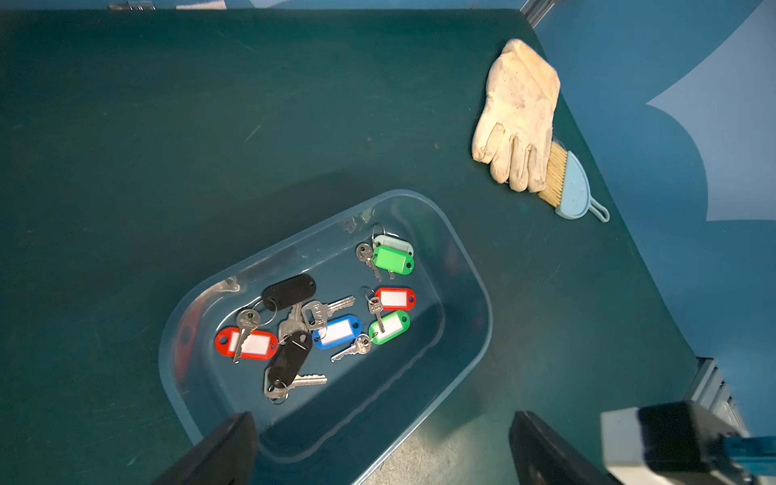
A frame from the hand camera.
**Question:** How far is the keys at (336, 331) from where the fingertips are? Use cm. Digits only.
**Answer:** 16.9

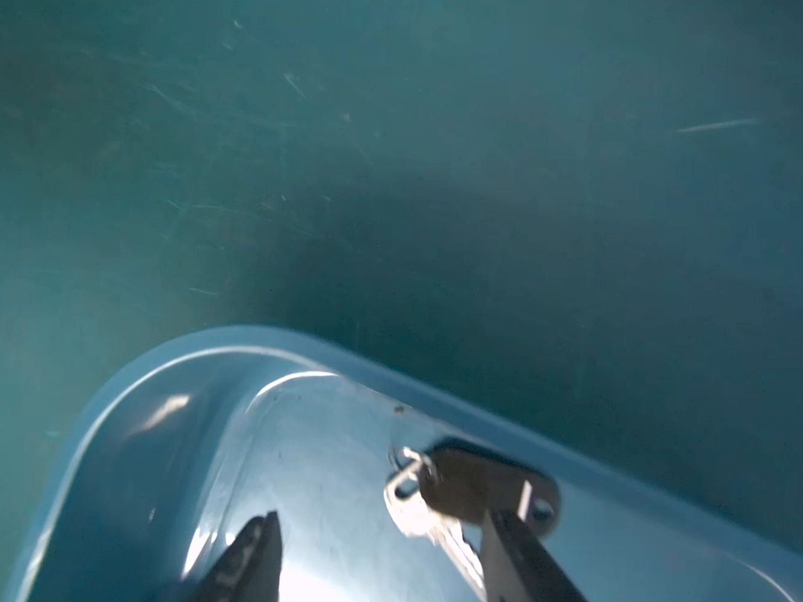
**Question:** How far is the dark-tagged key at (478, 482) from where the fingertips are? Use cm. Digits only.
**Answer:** 6.2

